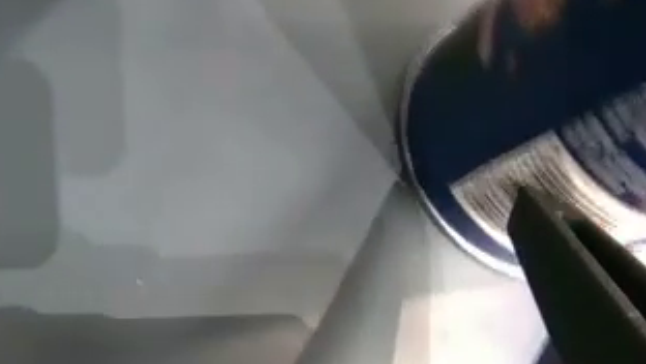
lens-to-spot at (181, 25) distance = 16 cm.
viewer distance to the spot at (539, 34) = 12 cm.
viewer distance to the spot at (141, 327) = 14 cm.
